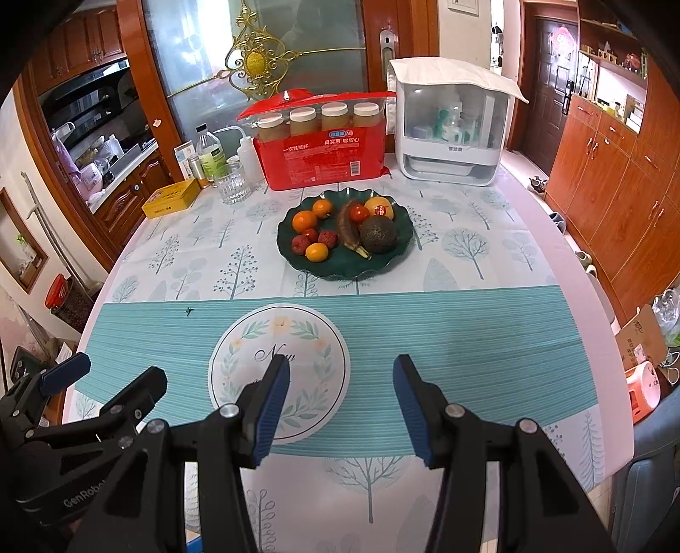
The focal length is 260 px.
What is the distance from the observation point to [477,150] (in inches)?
17.83

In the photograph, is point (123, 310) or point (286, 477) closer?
point (286, 477)

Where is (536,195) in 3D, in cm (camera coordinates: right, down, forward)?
(176.5, -87.1, 172.9)

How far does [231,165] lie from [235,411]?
0.72m

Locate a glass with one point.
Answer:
(232, 185)

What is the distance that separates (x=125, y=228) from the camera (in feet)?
3.79

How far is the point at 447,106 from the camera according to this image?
414 mm

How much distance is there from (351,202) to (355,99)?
0.765ft

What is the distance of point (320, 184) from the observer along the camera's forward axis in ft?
1.92

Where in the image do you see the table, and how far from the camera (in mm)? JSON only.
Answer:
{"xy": [531, 272], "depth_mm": 379}

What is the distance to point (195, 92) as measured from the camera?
1.669 ft

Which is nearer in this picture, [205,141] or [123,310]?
[123,310]

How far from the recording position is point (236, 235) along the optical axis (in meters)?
0.51

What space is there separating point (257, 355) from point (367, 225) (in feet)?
0.83

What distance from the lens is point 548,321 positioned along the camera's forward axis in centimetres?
32.0

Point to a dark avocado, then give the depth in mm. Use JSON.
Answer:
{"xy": [378, 234], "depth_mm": 386}

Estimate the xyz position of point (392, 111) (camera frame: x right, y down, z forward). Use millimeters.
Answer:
(130, -462, 537)

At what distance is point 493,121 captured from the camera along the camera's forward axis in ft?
1.33

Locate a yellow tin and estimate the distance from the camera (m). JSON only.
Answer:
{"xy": [172, 198], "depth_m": 0.583}

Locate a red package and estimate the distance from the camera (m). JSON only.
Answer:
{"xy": [323, 158], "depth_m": 0.518}

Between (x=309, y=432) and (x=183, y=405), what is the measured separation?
0.19 metres

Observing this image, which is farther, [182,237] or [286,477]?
[182,237]

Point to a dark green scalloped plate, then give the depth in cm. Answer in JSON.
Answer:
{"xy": [383, 266], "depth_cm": 38.3}
